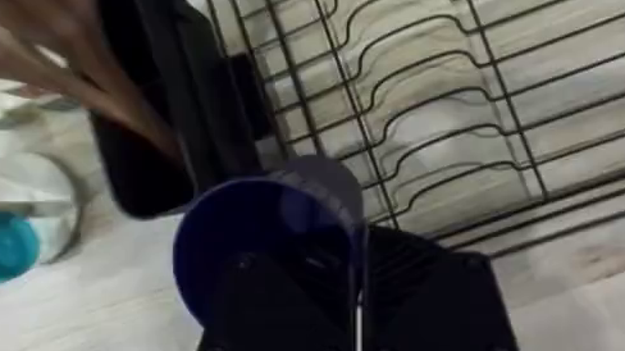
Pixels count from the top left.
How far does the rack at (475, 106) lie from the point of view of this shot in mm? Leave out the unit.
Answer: 359
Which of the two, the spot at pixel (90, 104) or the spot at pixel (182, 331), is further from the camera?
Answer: spot at pixel (182, 331)
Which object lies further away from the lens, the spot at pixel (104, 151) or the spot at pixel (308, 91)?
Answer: spot at pixel (308, 91)
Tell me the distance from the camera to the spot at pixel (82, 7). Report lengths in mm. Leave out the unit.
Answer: 229
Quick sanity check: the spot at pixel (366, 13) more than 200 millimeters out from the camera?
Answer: yes
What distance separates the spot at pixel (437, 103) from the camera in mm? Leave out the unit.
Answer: 366
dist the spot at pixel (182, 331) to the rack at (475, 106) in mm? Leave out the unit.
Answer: 305
